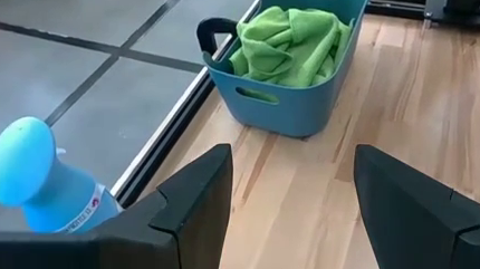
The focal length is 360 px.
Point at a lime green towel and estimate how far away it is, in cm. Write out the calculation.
Position in the image: (296, 40)
Edges: (238, 35), (343, 56)
Size in the image = sqrt((343 - 238)^2 + (56 - 35)^2) = 107 px
Physical size ≈ 15.3 cm
Depth = focal length * physical size / size in the image = 360 * 15.3 / 107 = 51.5 cm
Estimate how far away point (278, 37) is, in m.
0.524
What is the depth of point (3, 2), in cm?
282.8
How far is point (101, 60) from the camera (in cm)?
215.2
